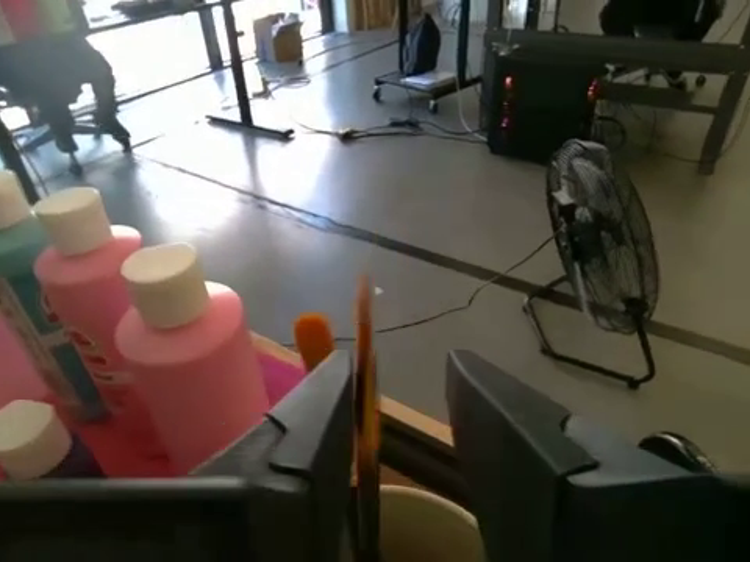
With the gripper as reference, the teal bottle at (0, 244) sits to the left.
Counting only the direction the gripper points, the teal bottle at (0, 244) is ahead of the jaw tips by 5.7 in.
